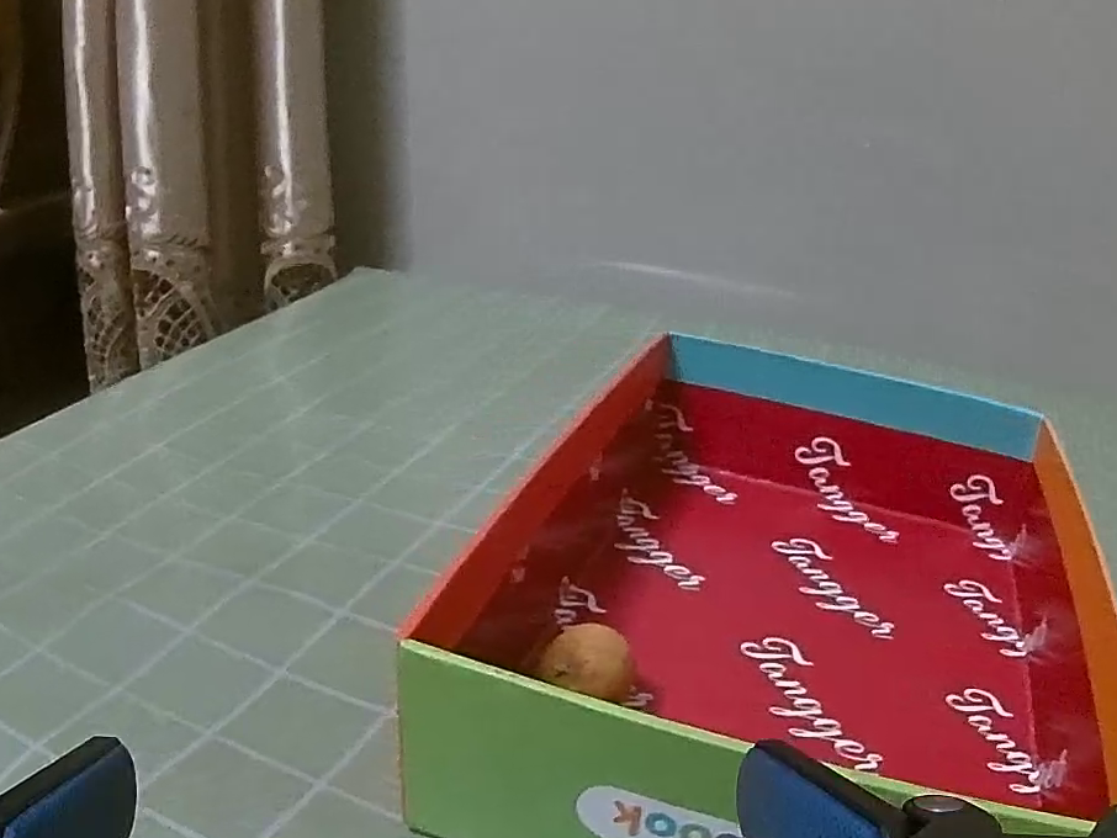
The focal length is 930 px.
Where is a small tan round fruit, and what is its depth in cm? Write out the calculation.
Pixel: (587, 661)
Opposite edges: (548, 647), (634, 671)
Span in pixels = √((634 − 548)² + (671 − 647)²) = 89 px
Physical span ≈ 2.3 cm
Depth = focal length × physical span ÷ span in pixels = 930 × 2.3 ÷ 89 = 24.0 cm
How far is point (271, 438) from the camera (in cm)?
41.5
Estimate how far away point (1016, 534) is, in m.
0.32
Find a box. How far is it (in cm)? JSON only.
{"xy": [855, 566], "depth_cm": 31.5}
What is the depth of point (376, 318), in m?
0.58
